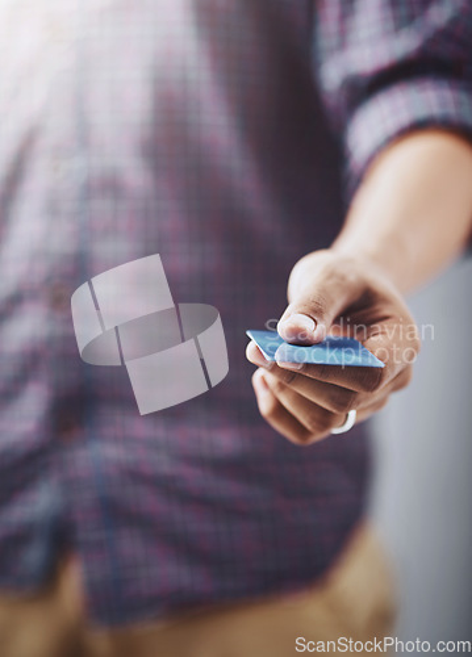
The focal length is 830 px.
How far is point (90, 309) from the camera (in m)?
0.562
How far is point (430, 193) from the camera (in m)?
0.639
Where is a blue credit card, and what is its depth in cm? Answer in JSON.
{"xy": [316, 351], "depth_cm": 43.2}
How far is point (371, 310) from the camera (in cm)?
51.0
